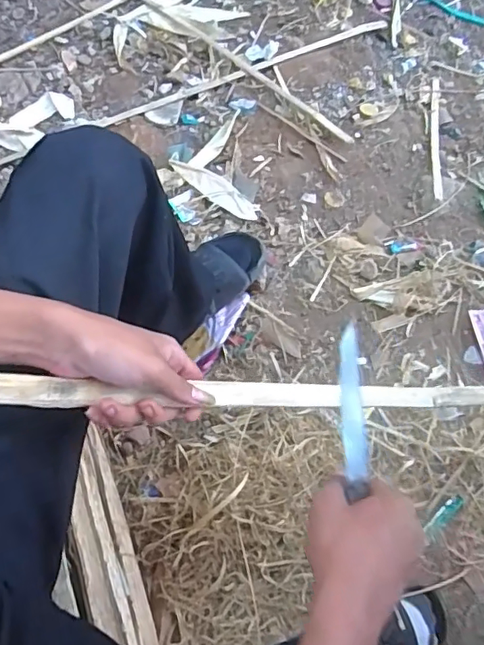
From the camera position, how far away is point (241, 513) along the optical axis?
2.531 feet

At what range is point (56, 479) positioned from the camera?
0.445 metres

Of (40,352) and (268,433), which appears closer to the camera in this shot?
(40,352)

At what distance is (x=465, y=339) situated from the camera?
0.921 m

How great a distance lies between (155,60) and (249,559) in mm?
957

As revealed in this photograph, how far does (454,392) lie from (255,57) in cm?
82.1

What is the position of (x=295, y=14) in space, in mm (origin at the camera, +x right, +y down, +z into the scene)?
(117, -676, 1146)

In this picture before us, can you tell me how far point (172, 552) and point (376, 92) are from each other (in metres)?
0.931

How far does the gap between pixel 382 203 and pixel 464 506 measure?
0.529 m

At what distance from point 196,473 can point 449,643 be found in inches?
16.20

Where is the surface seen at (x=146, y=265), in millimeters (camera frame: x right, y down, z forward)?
(-97, -58, 536)

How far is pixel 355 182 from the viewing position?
1021mm

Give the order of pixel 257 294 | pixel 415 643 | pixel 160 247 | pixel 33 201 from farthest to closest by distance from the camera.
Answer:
pixel 257 294
pixel 415 643
pixel 160 247
pixel 33 201

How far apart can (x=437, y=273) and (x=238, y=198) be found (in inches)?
14.50

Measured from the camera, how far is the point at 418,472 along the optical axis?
0.826 meters

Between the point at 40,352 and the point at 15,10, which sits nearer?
the point at 40,352

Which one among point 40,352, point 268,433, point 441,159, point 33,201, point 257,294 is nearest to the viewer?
point 40,352

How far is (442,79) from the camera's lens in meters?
1.102

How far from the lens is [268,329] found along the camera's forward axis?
0.908 m

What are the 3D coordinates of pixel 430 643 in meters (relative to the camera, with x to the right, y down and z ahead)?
(0.240, 0.409, 0.731)

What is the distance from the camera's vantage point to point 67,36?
3.658 ft

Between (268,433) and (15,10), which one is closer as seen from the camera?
(268,433)

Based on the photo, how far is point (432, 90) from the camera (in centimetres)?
109.3
